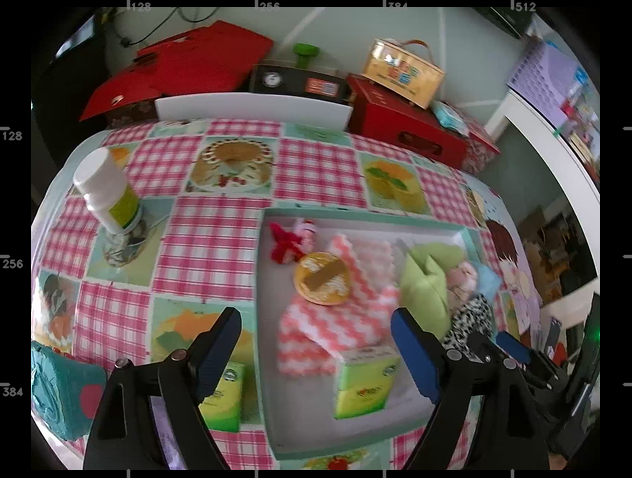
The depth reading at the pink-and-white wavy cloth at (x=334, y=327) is 165 mm.
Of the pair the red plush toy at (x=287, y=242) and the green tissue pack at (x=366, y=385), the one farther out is the red plush toy.
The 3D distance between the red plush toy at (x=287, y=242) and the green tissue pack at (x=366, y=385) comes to 144 mm.
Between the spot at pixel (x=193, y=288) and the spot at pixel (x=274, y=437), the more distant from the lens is the spot at pixel (x=193, y=288).
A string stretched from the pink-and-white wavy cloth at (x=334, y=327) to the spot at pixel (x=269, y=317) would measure 61 mm.
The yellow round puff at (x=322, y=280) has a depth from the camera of 185 mm.
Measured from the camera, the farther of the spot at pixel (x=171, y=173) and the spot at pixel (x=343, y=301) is the spot at pixel (x=171, y=173).
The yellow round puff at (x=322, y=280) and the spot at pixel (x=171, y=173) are 249 mm apart.
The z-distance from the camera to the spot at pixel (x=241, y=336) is 178 mm.
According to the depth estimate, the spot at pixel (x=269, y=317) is 190 mm from the camera.
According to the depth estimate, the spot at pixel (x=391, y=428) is 159 mm from the camera.
